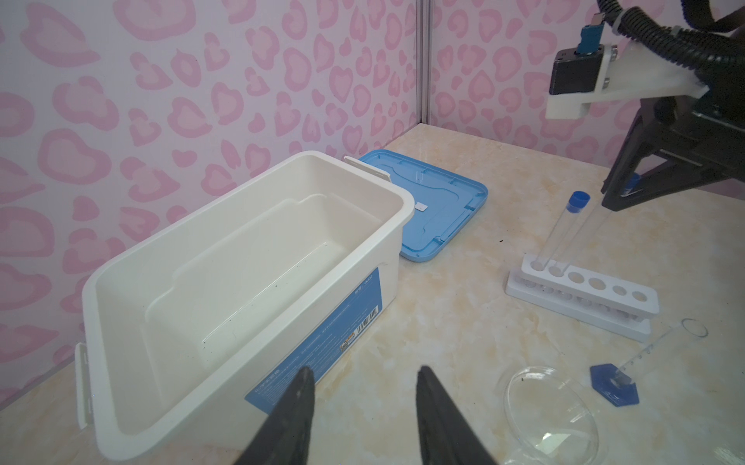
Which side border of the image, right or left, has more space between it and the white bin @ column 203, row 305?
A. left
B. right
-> B
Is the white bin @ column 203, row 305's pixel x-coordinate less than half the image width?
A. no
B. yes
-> B
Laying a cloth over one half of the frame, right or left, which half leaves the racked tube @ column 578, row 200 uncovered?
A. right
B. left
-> B
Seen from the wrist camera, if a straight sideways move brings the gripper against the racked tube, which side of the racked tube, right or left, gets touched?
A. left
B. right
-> A
